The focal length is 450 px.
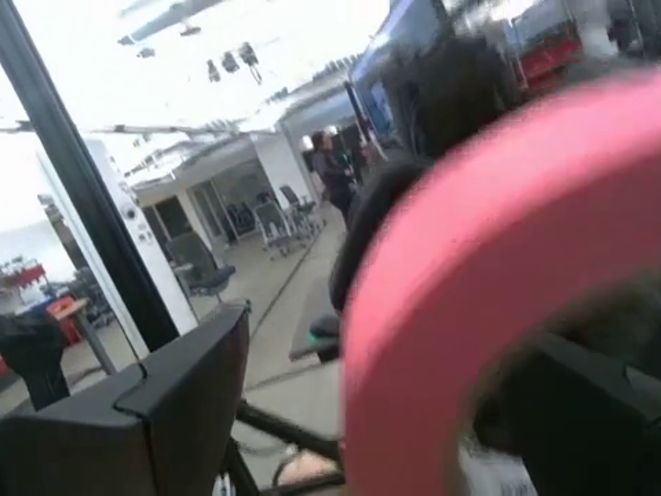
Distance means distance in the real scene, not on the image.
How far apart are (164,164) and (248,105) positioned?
1.127m

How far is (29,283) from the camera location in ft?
12.617

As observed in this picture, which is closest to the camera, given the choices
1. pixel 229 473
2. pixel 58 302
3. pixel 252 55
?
pixel 229 473

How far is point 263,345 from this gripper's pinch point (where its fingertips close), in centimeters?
382.4

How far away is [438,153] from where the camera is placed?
0.226m

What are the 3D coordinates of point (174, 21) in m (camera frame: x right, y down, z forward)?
(-1.331, -1.928, 3.767)

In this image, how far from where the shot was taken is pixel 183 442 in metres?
0.069

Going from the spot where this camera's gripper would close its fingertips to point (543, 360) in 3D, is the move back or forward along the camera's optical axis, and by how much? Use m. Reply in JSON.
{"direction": "back", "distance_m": 0.030}

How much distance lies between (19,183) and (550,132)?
4803mm

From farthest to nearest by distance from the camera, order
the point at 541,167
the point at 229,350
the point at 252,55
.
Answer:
the point at 252,55 → the point at 229,350 → the point at 541,167

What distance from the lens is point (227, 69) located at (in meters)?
4.383

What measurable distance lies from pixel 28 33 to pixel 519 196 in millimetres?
625

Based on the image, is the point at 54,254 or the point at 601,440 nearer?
the point at 601,440

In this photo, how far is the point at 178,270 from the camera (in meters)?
4.623

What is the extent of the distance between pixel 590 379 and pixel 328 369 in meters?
2.953

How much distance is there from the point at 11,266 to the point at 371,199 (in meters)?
4.563

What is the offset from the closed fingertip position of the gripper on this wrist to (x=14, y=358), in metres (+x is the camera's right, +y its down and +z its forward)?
(-0.489, 0.149, 0.555)

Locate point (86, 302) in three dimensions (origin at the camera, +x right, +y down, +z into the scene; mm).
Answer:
(-2123, 472, 3826)

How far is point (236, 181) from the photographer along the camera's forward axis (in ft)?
16.913

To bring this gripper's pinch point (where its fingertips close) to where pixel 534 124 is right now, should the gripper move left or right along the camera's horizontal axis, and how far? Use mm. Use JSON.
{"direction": "right", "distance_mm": 24}

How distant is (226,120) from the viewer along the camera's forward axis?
4.935 metres

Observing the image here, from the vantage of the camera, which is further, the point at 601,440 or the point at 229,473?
the point at 229,473

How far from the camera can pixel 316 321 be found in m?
1.095

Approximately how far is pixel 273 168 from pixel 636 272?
207.03 inches

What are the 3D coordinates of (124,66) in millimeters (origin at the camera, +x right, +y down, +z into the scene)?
(-1806, -1587, 3872)

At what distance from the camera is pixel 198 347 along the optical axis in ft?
0.265

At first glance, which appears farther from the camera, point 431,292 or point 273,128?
point 273,128
